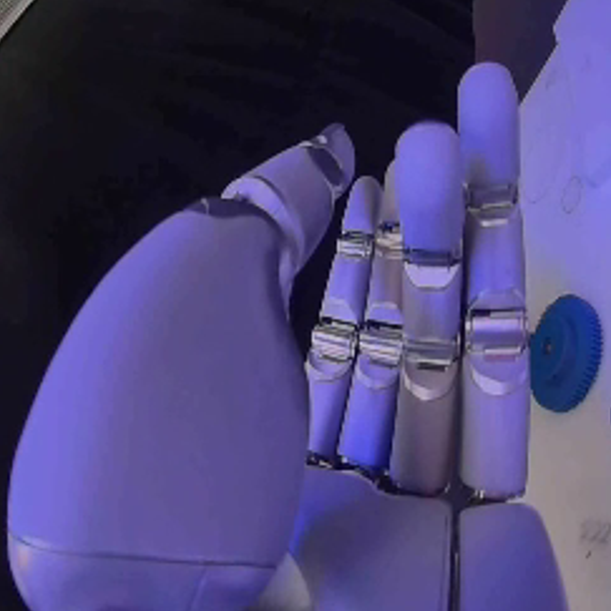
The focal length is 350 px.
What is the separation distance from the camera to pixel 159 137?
67.3 cm

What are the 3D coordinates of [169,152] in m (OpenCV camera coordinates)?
(-0.293, -0.266, 0.667)

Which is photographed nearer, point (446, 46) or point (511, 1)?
point (511, 1)

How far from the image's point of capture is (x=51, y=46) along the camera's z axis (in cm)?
71.7

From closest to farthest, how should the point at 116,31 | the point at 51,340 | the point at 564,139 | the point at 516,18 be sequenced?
1. the point at 564,139
2. the point at 516,18
3. the point at 51,340
4. the point at 116,31

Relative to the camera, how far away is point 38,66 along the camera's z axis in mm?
699

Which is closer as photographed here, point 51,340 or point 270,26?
point 51,340

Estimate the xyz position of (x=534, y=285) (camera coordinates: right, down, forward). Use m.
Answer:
(0.191, -0.009, 0.249)

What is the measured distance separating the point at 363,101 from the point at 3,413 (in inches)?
38.18

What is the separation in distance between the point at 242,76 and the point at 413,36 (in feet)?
1.569

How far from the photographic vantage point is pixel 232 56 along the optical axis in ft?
2.399

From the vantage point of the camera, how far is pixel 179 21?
75.0cm

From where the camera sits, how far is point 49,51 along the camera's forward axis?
712 mm

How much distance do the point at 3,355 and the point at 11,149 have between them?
44.9 centimetres

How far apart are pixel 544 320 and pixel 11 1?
151.3cm

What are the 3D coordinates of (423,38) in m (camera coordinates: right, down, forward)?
(0.337, -0.571, 0.787)

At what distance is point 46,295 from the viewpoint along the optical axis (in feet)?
1.906

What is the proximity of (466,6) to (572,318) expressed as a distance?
1057 millimetres

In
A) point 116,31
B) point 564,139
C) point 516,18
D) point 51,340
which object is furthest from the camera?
point 116,31

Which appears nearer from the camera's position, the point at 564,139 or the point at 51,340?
the point at 564,139

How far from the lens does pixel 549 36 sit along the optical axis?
259 mm

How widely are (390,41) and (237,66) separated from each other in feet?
1.339

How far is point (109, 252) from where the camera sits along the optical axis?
613mm
